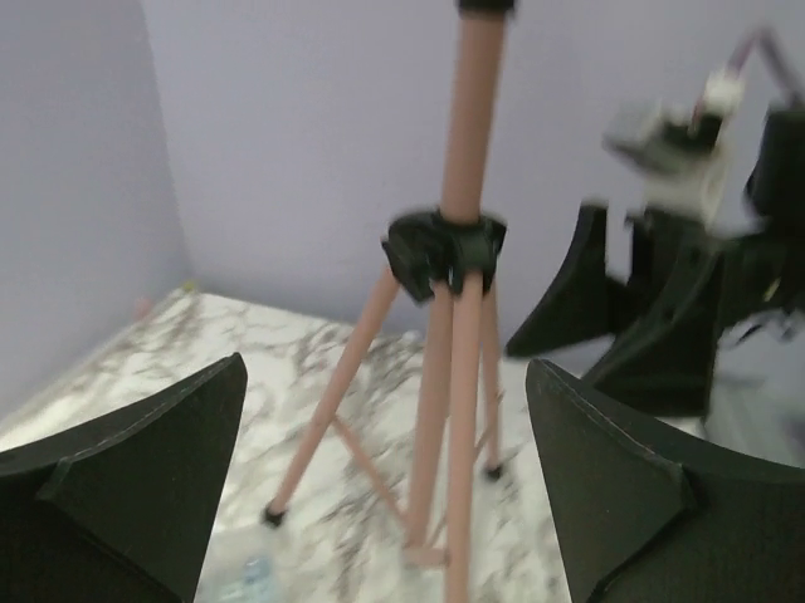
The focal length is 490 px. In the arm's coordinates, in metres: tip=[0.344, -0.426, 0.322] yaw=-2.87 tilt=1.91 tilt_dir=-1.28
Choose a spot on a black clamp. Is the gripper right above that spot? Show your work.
Black clamp: pixel (429, 250)
Going straight down, the gripper lands: below the image
Offset right in the image ≈ 0.018 m
Offset up in the image ≈ 0.094 m
Image right, in the arm's axes = (cos(yaw), sin(yaw)) = (cos(-2.87), sin(-2.87)) = (-0.963, -0.268)
Image up, in the arm's axes = (-sin(yaw), cos(yaw)) = (0.268, -0.963)
Move = offset right × image right + offset up × image up = 0.018 × (-0.963, -0.268) + 0.094 × (0.268, -0.963) = (0.008, -0.095) m
New position = tip + move = (0.344, -0.426) + (0.008, -0.095) = (0.352, -0.521) m
Distance to move = √(0.008² + (-0.095)²) = 0.095 m
Lined up (within 0.02 m)? 0.095 ≥ 0.02, so no
